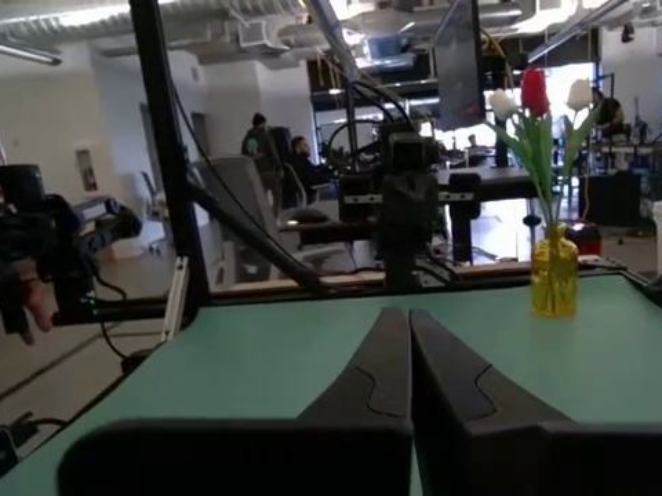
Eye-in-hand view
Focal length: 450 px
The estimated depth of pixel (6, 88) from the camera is 197.9 inches.
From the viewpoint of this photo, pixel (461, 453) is 2.4 inches away.
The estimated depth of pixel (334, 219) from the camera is 51.2 inches.
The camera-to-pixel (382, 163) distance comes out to 24.7 inches.
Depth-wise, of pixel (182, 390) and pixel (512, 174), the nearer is pixel (182, 390).
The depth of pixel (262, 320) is 28.4 inches.
